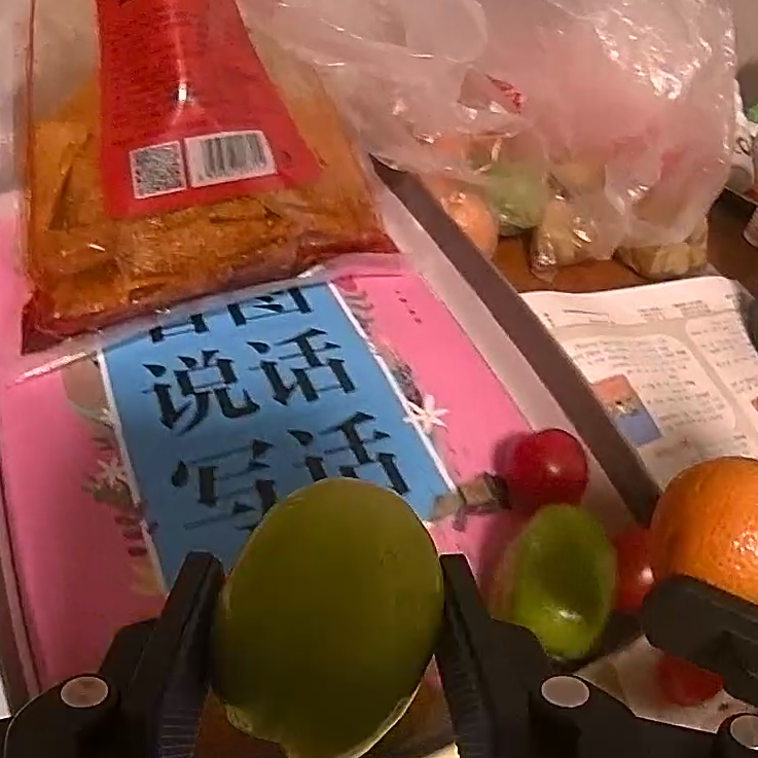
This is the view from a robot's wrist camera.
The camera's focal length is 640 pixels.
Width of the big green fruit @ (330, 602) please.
about 3.5 cm
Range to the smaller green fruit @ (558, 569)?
about 17.9 cm
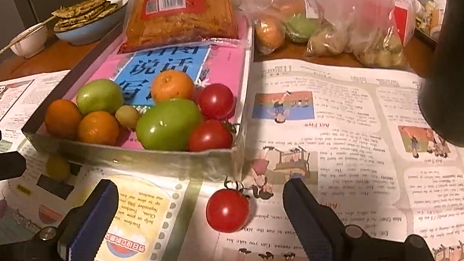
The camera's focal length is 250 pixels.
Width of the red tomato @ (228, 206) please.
about 2.8 cm
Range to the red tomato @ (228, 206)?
about 14.5 cm
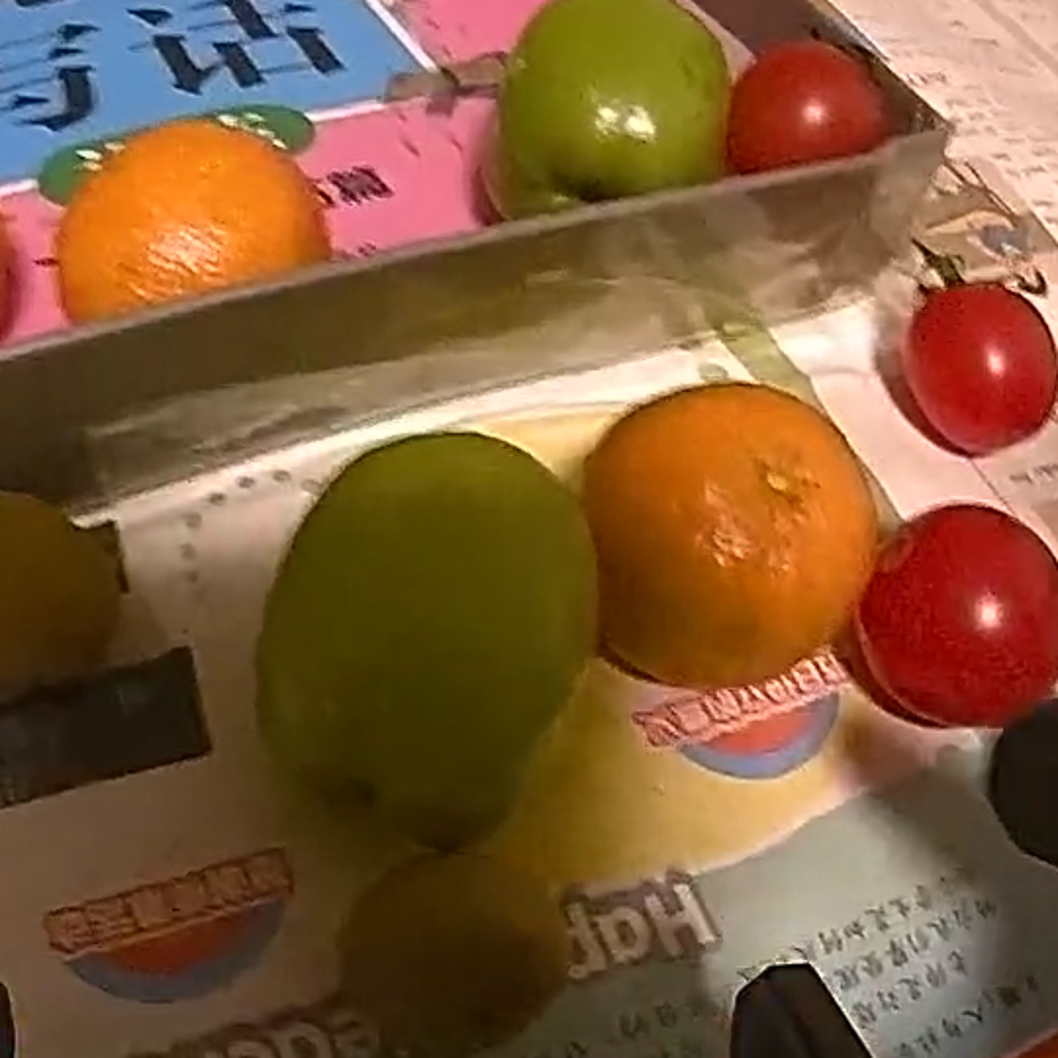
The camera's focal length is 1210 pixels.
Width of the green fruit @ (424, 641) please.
about 3.5 cm
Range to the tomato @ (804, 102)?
about 17.7 cm
